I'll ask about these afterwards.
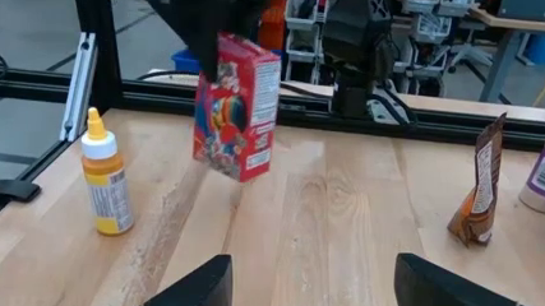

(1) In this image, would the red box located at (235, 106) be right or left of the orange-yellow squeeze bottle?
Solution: right
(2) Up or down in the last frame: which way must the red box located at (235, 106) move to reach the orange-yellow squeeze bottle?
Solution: down
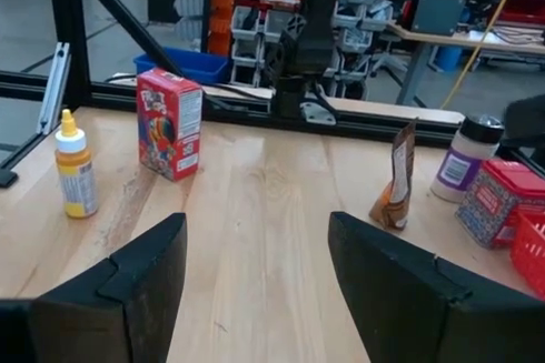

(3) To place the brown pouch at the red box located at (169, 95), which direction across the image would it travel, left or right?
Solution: left
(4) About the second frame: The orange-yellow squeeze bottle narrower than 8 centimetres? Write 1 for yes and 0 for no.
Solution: 1
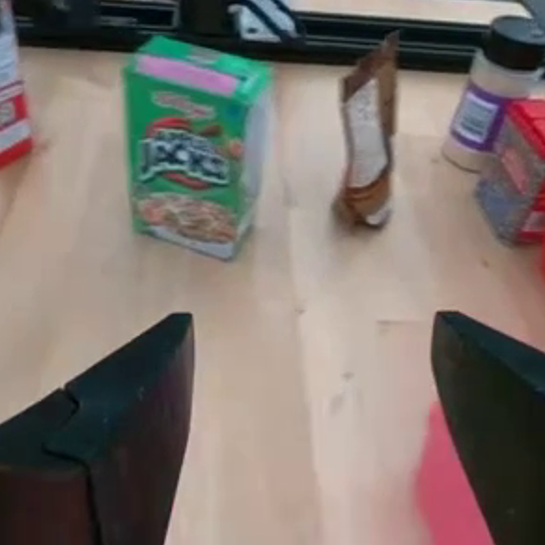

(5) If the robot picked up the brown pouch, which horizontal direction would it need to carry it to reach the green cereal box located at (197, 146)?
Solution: left
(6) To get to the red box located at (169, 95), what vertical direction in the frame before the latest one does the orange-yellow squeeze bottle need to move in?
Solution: up
